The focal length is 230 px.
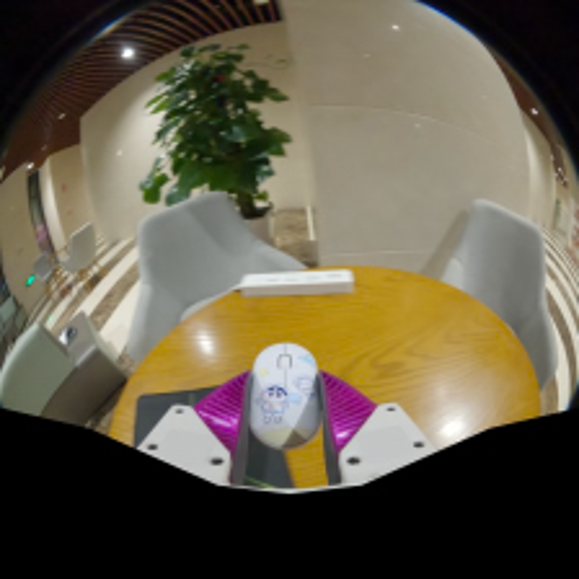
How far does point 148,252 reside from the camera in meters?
0.858

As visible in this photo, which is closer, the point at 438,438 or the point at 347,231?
the point at 438,438

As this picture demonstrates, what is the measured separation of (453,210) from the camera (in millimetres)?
782

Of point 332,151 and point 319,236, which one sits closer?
point 332,151

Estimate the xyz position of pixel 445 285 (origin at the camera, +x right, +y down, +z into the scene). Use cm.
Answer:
(36.7, -0.7, 44.1)

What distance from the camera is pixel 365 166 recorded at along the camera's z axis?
72.0cm

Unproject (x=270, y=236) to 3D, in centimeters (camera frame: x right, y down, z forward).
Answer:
(-16.6, -43.8, 186.3)

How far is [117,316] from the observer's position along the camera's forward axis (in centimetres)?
172.9

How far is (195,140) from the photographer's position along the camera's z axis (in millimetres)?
1008

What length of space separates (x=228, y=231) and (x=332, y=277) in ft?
2.311

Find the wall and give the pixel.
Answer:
(414, 104)

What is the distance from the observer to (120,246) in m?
3.510

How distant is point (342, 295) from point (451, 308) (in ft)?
0.794

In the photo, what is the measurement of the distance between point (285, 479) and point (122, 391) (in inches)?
58.98

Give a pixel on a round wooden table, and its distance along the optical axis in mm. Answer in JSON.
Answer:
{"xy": [389, 324], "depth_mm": 382}

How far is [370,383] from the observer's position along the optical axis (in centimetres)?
29.6

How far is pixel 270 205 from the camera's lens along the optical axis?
67.49 inches

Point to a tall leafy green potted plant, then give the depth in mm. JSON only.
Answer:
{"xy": [226, 125], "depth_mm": 959}

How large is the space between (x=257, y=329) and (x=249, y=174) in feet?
3.394
